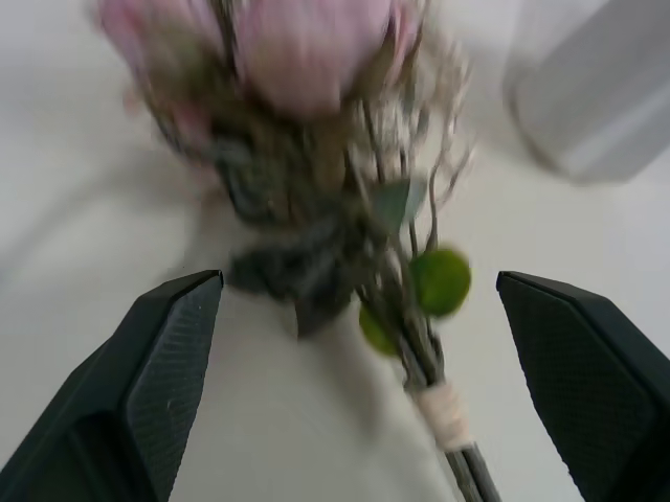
1. If you stretched a string from the surface at (15, 246) straight to the surface at (499, 284), how long would it be, in mm?
147
2. Let me know the depth of the surface at (499, 284). Use mm.
104
3. How far back is the surface at (322, 332) relative to the surface at (203, 276), as seen by the camera, in mm?
54
4. How far away from the viewer does the surface at (284, 60) sit, in mm?
93
